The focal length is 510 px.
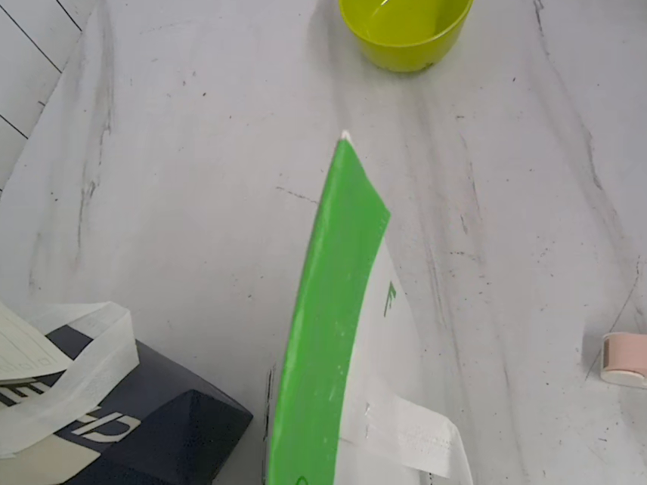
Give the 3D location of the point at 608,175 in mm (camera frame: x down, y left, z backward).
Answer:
(-47, -221, -390)

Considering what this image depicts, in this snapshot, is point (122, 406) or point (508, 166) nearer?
point (122, 406)

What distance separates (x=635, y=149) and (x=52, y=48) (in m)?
0.554

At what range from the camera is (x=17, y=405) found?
22.2 cm

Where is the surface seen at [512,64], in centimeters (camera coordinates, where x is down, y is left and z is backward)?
(-14.0, -16.3, -44.5)

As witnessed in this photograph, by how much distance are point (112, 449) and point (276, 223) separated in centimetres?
23.7

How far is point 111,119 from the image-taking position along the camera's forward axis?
0.503 meters

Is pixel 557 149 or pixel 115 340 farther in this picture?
pixel 557 149

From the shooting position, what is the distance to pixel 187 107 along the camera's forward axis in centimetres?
49.3

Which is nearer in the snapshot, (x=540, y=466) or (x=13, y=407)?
(x=13, y=407)

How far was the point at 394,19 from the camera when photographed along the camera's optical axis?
47.9 cm

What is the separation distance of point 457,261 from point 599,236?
0.105 m

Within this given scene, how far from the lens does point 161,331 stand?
0.408 m

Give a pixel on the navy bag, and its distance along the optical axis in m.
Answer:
(144, 464), 0.249 m

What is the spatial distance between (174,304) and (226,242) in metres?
0.063

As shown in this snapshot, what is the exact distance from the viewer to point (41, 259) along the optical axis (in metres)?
0.456

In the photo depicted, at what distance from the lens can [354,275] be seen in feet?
0.433

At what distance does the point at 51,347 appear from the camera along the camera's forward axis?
260 millimetres
